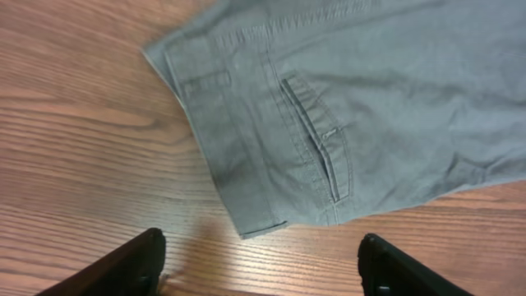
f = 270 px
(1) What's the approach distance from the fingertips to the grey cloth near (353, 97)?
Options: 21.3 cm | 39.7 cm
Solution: 21.3 cm
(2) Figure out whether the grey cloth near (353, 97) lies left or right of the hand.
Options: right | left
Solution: right
